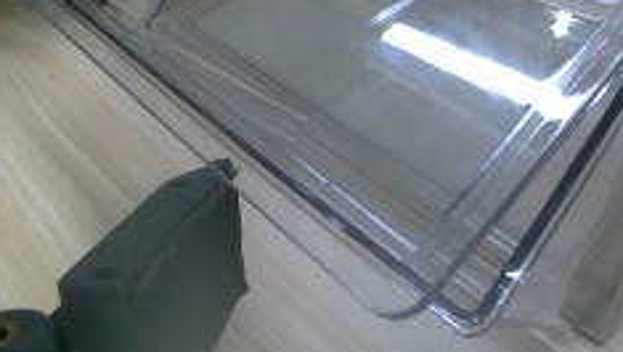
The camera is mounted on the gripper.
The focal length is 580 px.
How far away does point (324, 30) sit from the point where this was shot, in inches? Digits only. 10.9
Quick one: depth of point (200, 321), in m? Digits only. 0.085
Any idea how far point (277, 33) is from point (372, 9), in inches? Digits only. 1.9
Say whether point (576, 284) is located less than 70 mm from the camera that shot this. No
